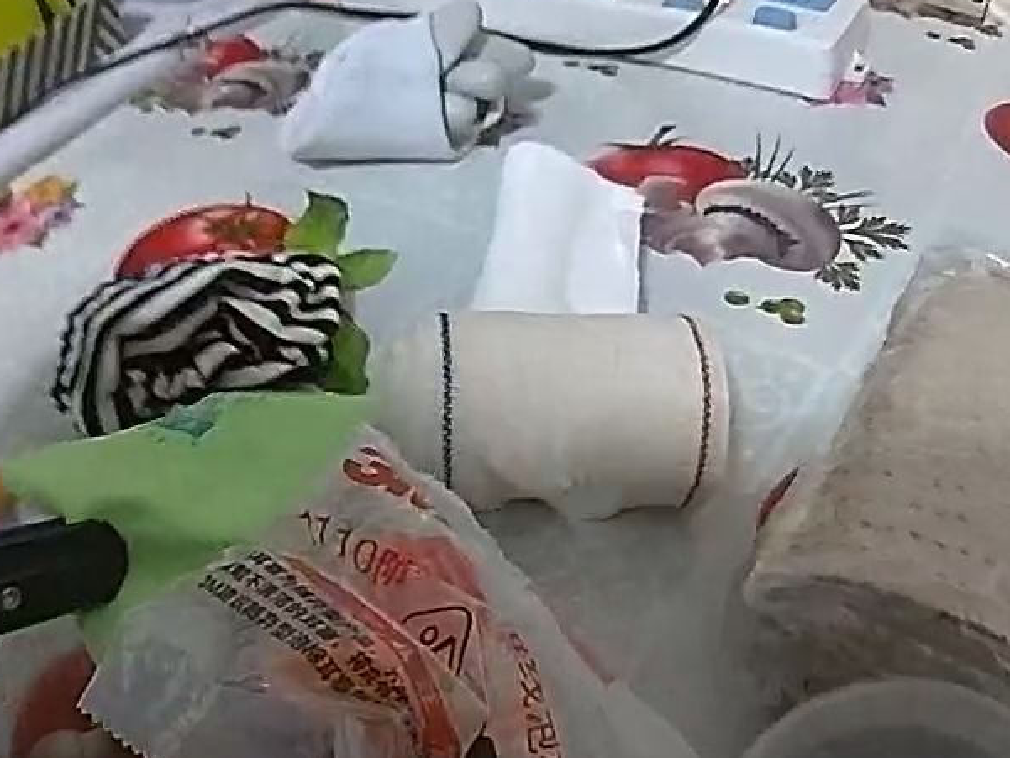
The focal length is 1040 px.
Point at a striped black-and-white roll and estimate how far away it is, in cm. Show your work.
Pixel: (197, 326)
Opposite edges: (57, 370), (344, 292)
Span in the image = sqrt((344 - 57)^2 + (370 - 292)^2) = 297 px
True span: about 8.9 cm
Distance from the camera = focal length * true span / span in the image = 1040 * 8.9 / 297 = 31.2 cm
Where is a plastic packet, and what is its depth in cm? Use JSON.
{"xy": [990, 525], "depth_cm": 15.5}
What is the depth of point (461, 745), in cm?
12.3
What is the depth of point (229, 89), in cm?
45.0
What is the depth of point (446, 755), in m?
0.12
